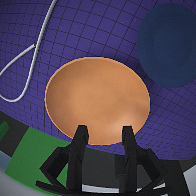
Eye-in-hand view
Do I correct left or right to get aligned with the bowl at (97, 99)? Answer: Left.
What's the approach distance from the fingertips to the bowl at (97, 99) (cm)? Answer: Approximately 8.0 cm.
